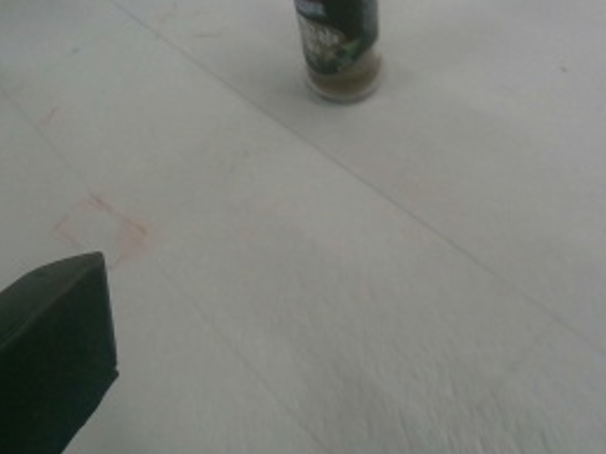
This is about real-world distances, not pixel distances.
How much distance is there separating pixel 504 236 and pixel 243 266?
0.359 feet

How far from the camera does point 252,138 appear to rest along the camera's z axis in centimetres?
25.6

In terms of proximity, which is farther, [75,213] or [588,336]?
[75,213]

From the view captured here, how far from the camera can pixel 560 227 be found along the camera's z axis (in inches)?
8.03

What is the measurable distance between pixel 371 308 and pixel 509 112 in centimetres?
12.0

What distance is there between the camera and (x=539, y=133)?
23.1 cm

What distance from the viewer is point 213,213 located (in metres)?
0.235

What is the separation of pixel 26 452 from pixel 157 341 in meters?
0.144

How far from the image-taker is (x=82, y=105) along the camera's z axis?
290 mm

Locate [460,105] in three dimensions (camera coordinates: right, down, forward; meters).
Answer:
(0.077, -0.059, 0.248)

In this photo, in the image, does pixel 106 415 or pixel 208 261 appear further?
pixel 208 261

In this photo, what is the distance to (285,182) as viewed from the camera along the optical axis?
0.238 metres

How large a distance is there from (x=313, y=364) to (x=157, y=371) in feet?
0.202

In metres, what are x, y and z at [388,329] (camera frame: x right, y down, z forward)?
(0.033, 0.039, 0.192)

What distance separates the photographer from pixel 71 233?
0.790 feet

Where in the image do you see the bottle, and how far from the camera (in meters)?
(332,31), 0.224 meters

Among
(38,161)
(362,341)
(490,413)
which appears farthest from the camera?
(38,161)

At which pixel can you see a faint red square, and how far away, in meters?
(101, 227), 0.240 meters

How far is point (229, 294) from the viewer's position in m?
0.211
